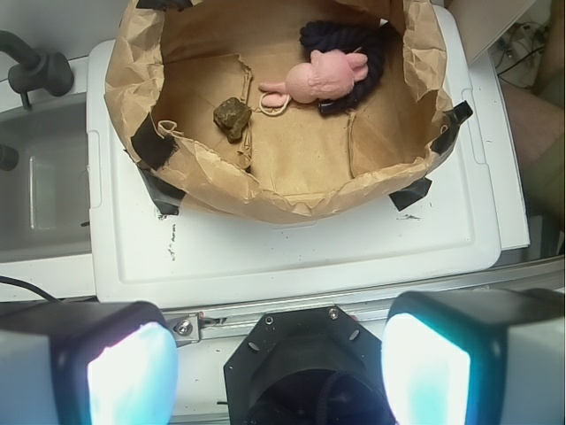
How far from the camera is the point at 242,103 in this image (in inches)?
11.10

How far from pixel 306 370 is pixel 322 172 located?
0.18 meters

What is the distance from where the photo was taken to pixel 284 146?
29.7cm

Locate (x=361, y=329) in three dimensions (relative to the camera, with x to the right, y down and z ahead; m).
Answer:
(0.083, 0.102, 0.259)

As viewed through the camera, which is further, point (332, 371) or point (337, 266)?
point (337, 266)

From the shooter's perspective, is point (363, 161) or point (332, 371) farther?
point (363, 161)

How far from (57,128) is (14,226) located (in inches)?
5.45

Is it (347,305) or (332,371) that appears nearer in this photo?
(332,371)

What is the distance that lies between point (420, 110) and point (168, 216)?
0.24 metres

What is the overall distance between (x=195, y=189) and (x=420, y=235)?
0.726 feet

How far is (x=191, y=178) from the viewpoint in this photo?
0.18m

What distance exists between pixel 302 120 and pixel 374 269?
0.544 feet

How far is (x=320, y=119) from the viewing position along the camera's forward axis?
0.30 meters

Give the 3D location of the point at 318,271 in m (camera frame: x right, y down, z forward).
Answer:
(0.048, 0.053, 0.283)

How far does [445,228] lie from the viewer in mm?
282

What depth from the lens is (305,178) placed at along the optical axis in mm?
293

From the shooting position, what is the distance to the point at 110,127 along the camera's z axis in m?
0.30

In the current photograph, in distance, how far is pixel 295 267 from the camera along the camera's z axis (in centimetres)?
28.5

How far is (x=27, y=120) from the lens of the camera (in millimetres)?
338

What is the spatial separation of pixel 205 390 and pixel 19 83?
1.283 feet

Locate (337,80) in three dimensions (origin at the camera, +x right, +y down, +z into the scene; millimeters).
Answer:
(62, -123, 259)
